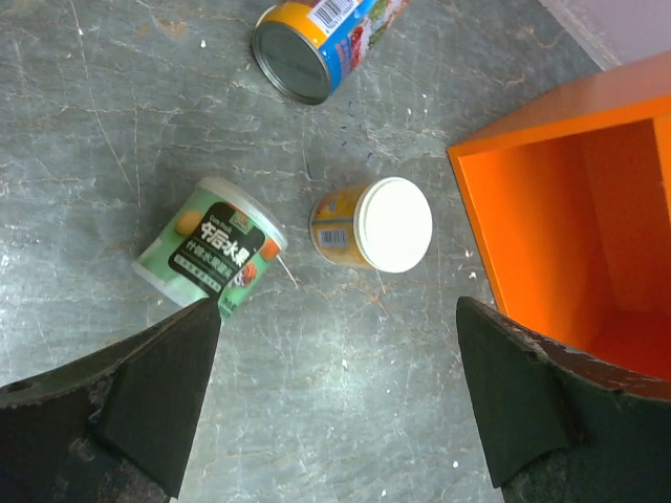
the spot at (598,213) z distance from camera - 55 centimeters
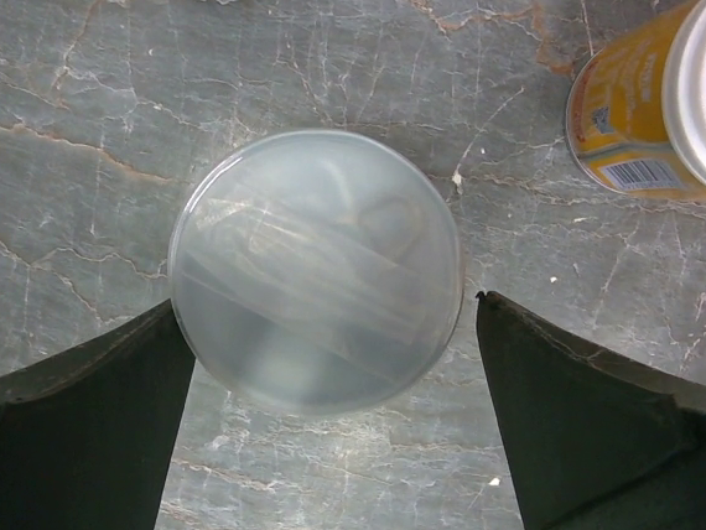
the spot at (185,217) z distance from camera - 12 centimeters
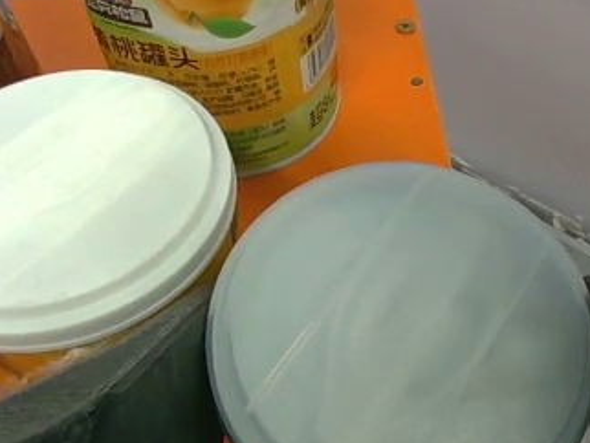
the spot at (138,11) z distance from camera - 19 centimeters
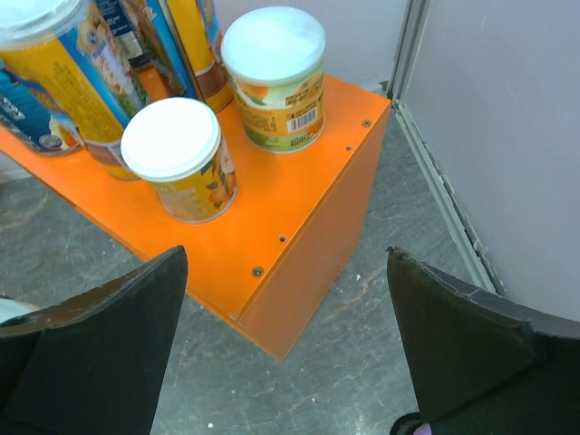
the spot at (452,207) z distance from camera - 69 centimeters
